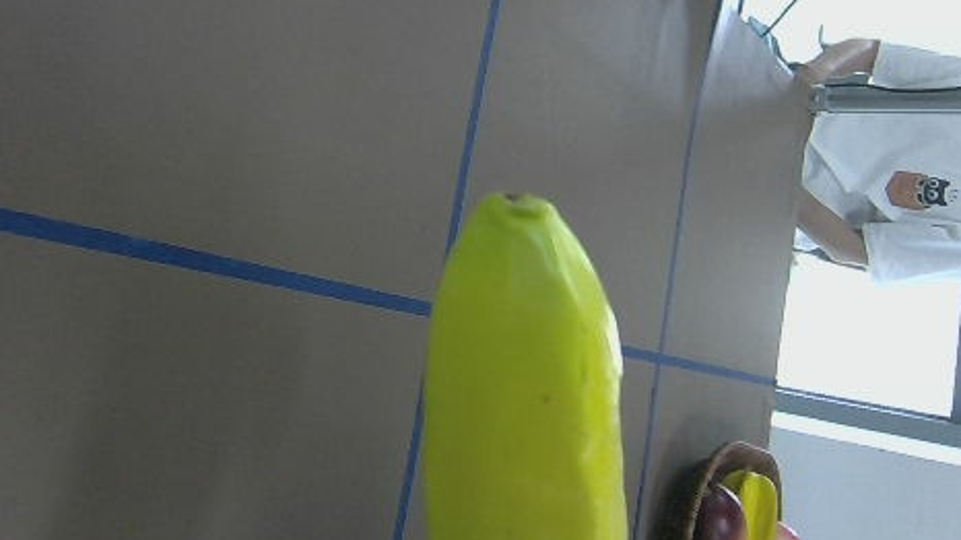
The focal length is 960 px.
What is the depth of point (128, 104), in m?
0.464
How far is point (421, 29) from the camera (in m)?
0.638
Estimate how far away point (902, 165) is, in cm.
200.5
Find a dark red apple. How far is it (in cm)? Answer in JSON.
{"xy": [720, 522], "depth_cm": 96.0}
